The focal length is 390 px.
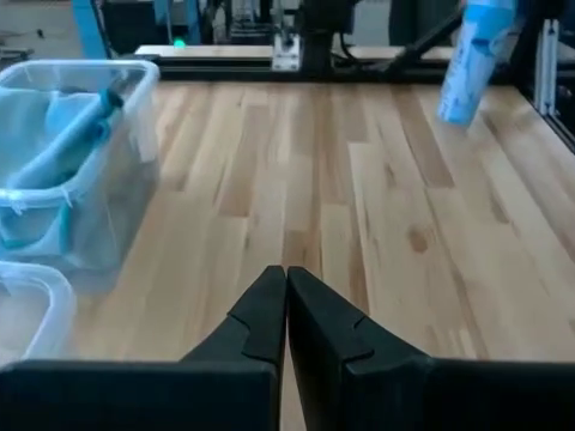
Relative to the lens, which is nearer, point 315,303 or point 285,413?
point 315,303

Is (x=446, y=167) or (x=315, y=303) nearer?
(x=315, y=303)

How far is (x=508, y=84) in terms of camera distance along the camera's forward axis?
29.37 inches

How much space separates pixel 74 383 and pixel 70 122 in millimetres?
373

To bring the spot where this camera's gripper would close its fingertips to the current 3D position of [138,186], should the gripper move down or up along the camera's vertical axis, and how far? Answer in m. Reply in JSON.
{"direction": "up", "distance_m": 0.056}

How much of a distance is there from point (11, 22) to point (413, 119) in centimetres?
384.2

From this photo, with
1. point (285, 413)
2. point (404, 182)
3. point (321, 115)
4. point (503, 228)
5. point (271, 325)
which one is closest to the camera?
point (271, 325)

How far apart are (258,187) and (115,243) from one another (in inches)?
7.77

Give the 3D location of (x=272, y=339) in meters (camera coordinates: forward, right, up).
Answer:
(0.064, -0.003, -0.021)

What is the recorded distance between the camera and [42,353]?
0.188 metres

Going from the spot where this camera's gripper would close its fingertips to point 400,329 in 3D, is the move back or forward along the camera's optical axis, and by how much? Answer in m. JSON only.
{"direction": "forward", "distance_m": 0.260}

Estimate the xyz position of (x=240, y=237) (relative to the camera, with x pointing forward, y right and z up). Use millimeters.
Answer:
(449, -56, -26)

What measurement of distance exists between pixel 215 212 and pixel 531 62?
61.9cm

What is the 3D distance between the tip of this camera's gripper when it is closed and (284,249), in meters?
0.329

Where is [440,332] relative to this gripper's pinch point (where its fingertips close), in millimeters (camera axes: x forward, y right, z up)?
(260, 140, -88)

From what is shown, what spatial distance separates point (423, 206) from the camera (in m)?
0.497

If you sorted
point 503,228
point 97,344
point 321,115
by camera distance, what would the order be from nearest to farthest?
point 97,344
point 503,228
point 321,115

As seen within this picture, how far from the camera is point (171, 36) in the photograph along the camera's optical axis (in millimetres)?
2128

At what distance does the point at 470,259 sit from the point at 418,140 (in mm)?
232

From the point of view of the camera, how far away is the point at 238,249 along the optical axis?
0.436 metres

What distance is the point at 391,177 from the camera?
1.759 feet

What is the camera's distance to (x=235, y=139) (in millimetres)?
600

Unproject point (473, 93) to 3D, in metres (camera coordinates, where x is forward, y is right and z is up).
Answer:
(0.604, 0.276, 0.182)

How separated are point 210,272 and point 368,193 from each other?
0.230m

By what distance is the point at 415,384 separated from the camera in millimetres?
41

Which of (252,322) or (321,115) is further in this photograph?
(321,115)

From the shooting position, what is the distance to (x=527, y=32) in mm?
689
